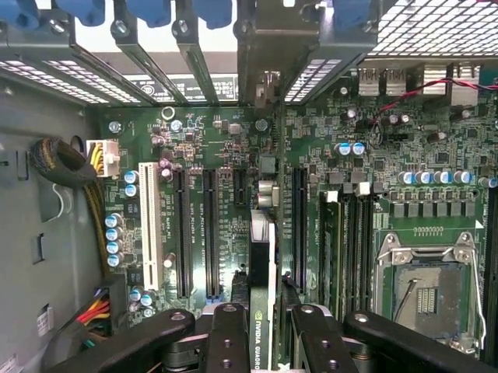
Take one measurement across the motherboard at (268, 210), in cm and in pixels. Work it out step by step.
True span ≈ 27.5 cm
Endpoints: (106, 200), (487, 224)
Apparent span = √((487 - 106)² + (224 - 200)²) = 382 px
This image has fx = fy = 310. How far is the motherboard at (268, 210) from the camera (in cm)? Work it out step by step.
Distance = focal length × true span / apparent span = 310 × 27.5 / 382 = 22.3 cm
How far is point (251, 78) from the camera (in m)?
0.152
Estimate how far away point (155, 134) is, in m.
0.209
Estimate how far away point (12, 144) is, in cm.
13.8
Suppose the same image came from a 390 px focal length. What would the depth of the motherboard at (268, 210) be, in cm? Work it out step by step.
Distance = focal length × true span / apparent span = 390 × 27.5 / 382 = 28.1 cm
